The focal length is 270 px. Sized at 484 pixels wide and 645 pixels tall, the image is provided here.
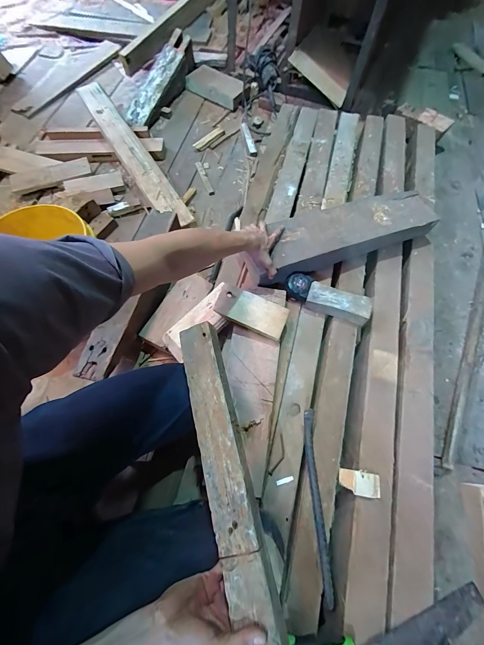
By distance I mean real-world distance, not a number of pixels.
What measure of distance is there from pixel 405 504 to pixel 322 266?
1.911 ft

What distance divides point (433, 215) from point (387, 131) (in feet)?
1.754

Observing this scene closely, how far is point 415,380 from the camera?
0.659 meters

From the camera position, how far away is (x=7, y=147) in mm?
1108

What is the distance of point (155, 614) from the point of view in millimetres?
329

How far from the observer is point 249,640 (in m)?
0.307

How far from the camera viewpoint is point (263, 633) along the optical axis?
0.314 m

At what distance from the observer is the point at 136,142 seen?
40.89 inches

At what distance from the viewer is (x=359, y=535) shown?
545 mm

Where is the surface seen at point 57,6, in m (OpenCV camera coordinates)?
(-1.058, -1.817, 1.573)

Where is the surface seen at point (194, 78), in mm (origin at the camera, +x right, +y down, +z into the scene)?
(-218, -1116, 1254)

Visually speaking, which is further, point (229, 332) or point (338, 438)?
point (229, 332)

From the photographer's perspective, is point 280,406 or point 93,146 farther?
point 93,146

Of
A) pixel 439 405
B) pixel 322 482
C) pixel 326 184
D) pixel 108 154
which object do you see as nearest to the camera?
pixel 322 482

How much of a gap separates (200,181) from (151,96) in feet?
1.435

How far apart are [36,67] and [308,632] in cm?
235.7

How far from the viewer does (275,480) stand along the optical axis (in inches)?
22.30

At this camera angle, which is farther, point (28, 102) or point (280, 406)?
point (28, 102)

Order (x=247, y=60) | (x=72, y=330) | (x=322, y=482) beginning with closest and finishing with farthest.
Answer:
(x=72, y=330), (x=322, y=482), (x=247, y=60)

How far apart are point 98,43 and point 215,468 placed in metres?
2.092

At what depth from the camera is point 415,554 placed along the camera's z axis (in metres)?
0.519

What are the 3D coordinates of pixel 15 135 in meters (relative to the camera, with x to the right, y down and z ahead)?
(-1.022, -0.843, 1.235)

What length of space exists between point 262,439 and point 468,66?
2.244 metres
